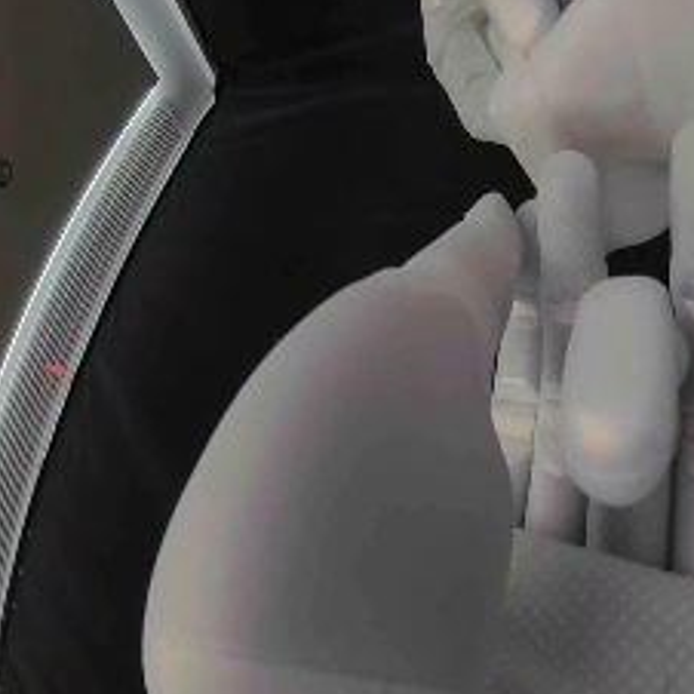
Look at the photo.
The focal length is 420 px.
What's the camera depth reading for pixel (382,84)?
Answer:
111.9 cm
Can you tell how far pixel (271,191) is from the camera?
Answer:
115.5 cm
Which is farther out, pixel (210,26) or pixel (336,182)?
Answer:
pixel (210,26)
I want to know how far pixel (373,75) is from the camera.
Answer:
115.4 cm
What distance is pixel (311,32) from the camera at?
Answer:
121.2 cm
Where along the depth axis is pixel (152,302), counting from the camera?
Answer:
122.3 cm
